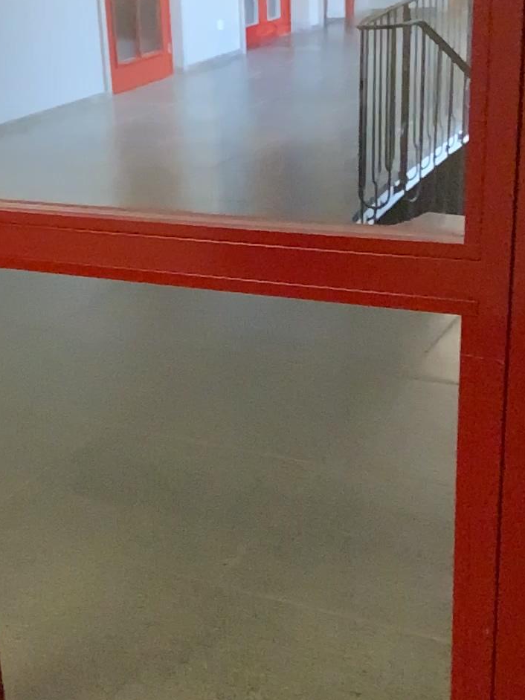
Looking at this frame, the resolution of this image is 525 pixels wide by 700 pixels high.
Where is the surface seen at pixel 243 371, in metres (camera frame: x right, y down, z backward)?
(-0.06, 0.07, -4.01)

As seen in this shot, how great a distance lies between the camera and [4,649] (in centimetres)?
258

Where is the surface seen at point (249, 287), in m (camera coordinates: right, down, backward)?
(-0.02, -0.08, -1.58)

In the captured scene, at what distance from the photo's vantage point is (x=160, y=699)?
240 cm

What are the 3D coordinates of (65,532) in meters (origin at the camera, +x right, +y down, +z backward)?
(-0.51, 0.47, -3.05)

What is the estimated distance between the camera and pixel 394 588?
9.05 ft

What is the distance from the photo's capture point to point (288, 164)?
4225mm

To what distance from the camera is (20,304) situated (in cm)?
475

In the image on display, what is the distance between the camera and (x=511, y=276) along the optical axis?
1.45 m

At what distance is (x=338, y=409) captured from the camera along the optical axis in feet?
12.2

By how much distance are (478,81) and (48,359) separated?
2.95m

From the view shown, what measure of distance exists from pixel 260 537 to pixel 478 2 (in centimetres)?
188

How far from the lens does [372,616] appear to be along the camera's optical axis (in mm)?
2658

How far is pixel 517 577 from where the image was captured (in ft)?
5.19
